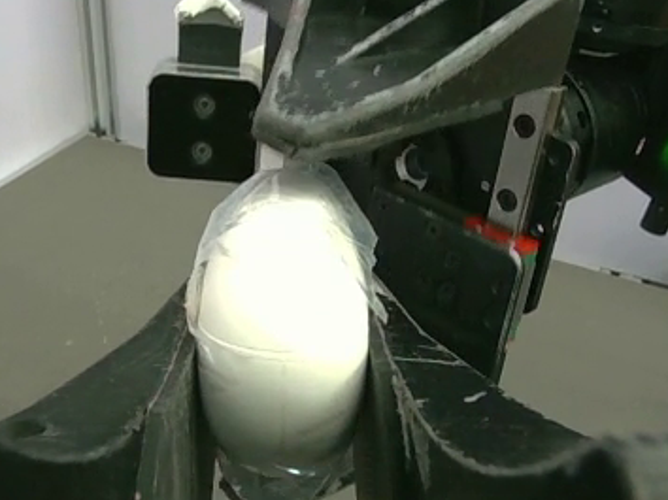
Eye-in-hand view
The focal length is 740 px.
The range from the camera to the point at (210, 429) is 4.5 in.
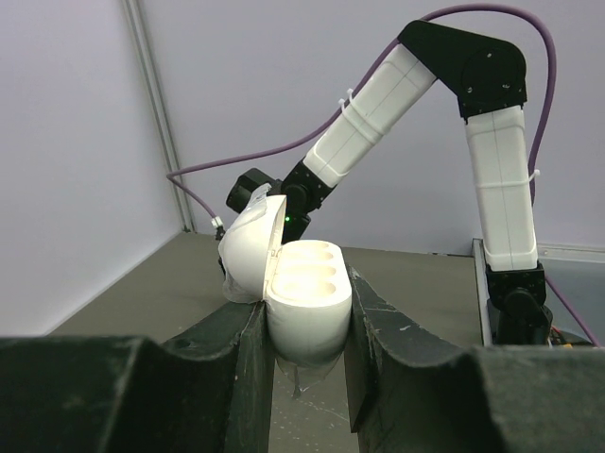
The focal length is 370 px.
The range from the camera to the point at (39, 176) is 25.2 in.
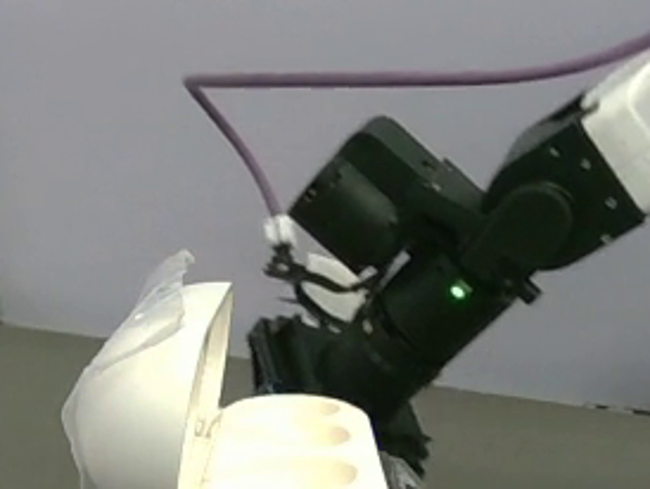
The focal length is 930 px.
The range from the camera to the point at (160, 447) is 3.9 in.
